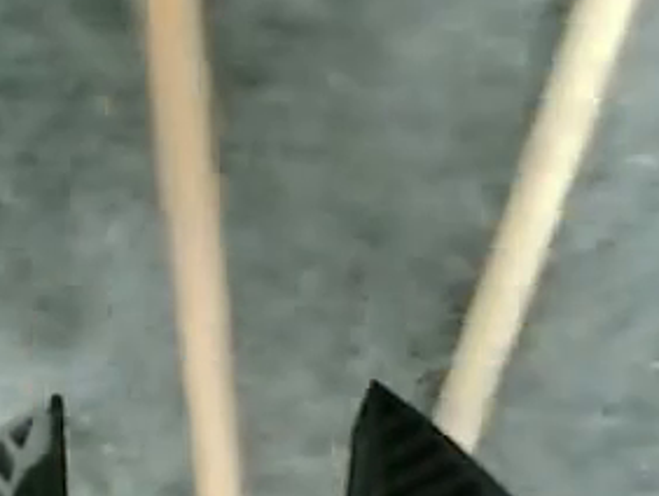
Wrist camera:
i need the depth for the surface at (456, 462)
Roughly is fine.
Its depth is about 108mm.
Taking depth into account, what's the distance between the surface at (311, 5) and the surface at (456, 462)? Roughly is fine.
It's about 51mm.
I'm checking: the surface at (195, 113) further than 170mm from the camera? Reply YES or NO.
NO
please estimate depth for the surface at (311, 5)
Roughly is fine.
Maybe 118mm.
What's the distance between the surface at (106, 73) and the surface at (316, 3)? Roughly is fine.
The distance is about 24mm.
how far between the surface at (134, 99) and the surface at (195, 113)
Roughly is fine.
Best guess: 7mm.
